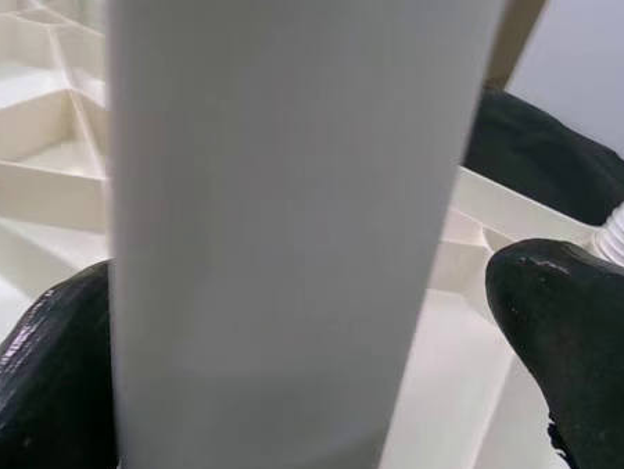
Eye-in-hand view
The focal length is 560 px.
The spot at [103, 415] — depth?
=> Roughly 6.8 centimetres.
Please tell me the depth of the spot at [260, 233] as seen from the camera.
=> Roughly 5.5 centimetres.
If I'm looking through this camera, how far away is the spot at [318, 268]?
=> Roughly 5.8 centimetres.
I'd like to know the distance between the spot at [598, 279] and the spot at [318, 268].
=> Roughly 4.4 centimetres.
